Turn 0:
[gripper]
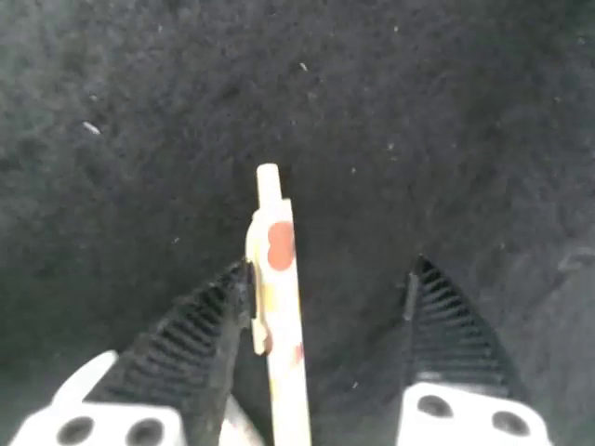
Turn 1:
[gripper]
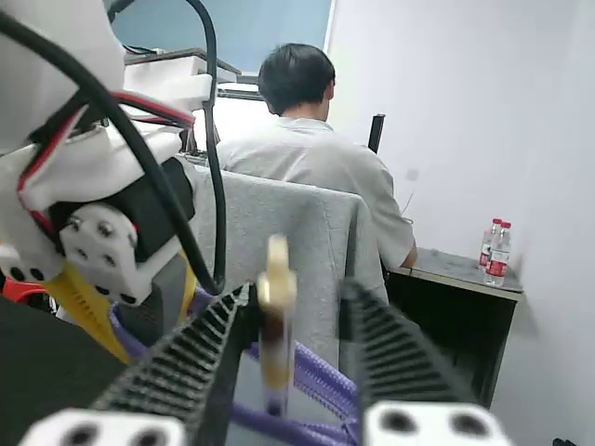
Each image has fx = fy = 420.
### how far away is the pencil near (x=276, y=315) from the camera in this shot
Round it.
It's 5 in away.

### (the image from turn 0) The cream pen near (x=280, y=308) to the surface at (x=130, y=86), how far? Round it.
About 3 in.

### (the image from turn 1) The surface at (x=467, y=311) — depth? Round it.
Roughly 61 in from the viewpoint.

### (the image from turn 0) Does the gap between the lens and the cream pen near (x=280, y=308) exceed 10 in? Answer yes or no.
no

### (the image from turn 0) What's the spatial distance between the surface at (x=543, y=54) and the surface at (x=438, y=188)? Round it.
It's about 2 in.

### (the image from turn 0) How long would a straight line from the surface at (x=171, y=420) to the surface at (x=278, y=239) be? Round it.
About 2 in.

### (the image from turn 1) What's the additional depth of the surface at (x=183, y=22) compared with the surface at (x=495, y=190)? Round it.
About 30 in.

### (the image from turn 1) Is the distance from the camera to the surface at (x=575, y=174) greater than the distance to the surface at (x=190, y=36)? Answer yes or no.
no

